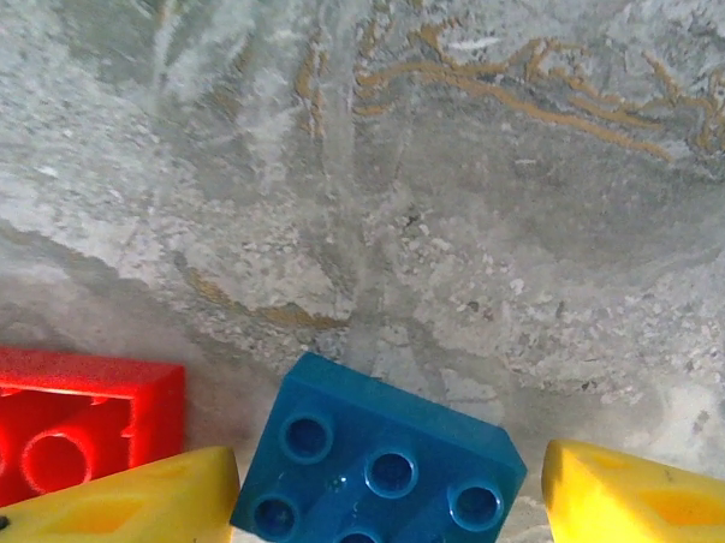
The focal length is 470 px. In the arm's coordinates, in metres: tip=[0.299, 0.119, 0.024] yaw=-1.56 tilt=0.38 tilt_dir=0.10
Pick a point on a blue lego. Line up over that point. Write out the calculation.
Blue lego: pixel (380, 469)
Going straight down, the gripper lands at: (391, 466)
Error right in the image ~ -0.001 m
Error up in the image ~ 0.004 m
Image right, in the arm's axes = (cos(yaw), sin(yaw)) = (cos(-1.56), sin(-1.56)) = (0.011, -1.000)
Image up, in the arm's axes = (-sin(yaw), cos(yaw)) = (1.000, 0.011)
Move = error right * image right + error up * image up = -0.001 * (0.011, -1.000) + 0.004 * (1.000, 0.011) = (0.004, 0.001) m
Target = tip + move = (0.299, 0.119) + (0.004, 0.001) = (0.303, 0.120) m
Distance to move = sqrt(0.004**2 + 0.001**2) = 0.004 m
Lined up to begin with (within 0.02 m)? 0.004 < 0.02, so yes
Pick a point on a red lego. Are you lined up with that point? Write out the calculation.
Red lego: pixel (84, 416)
Going straight down, the gripper lands at: (391, 466)
Error right in the image ~ -0.058 m
Error up in the image ~ 0.013 m
Image right, in the arm's axes = (cos(yaw), sin(yaw)) = (cos(-1.56), sin(-1.56)) = (0.011, -1.000)
Image up, in the arm's axes = (-sin(yaw), cos(yaw)) = (1.000, 0.011)
Move = error right * image right + error up * image up = -0.058 * (0.011, -1.000) + 0.013 * (1.000, 0.011) = (0.012, 0.058) m
Target = tip + move = (0.299, 0.119) + (0.012, 0.058) = (0.311, 0.177) m
Distance to move = sqrt(0.012**2 + 0.058**2) = 0.059 m
Lined up (within 0.02 m)? 0.059 >= 0.02, so no
